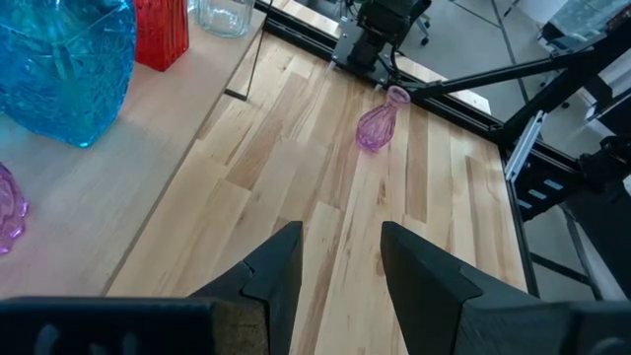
Input: In the horizontal range covered by the pink vase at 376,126 and the square teal bottle at 66,37, is the square teal bottle at 66,37 at the left or right end?
Output: left
Input: Looking through the back of a transparency of this image, is the square teal bottle at 66,37 on the left or right of the pink vase?
Output: right
